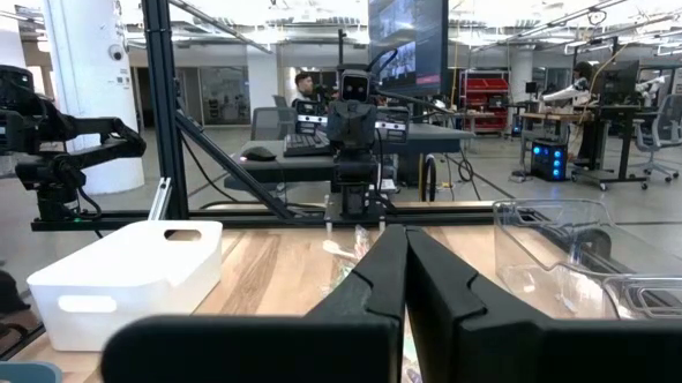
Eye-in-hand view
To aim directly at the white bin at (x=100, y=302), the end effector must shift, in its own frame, down.
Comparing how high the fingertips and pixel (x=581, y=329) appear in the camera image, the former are higher.
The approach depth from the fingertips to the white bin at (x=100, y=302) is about 21.2 cm.
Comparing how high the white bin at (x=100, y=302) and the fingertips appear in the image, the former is lower.
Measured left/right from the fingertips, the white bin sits 28.5 cm to the left.
